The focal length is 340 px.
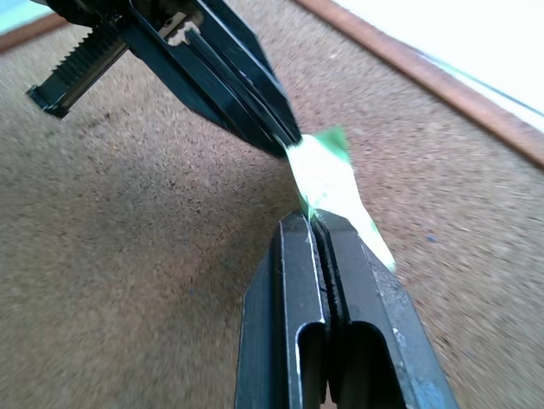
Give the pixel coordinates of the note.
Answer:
(324, 175)

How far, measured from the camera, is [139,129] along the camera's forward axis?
7.22 inches

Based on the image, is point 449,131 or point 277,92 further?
point 449,131

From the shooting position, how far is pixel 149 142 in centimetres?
17.9

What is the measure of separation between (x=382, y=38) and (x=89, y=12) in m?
0.162

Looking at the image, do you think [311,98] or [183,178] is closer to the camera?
[183,178]

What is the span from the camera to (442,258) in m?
0.142

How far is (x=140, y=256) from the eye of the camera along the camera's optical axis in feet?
0.487

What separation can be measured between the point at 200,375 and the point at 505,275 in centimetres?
12.7

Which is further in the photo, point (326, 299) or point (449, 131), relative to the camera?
point (449, 131)

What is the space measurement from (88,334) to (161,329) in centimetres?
3.0

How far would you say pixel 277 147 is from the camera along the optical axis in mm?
129

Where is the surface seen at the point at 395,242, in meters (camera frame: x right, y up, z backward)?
(0.053, -0.016, -0.146)

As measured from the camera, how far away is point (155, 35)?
119 millimetres

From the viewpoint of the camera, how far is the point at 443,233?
147mm

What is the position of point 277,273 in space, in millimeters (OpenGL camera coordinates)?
(1, -14, -69)

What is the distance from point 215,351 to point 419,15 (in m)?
0.247

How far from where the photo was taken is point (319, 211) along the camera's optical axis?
95 mm
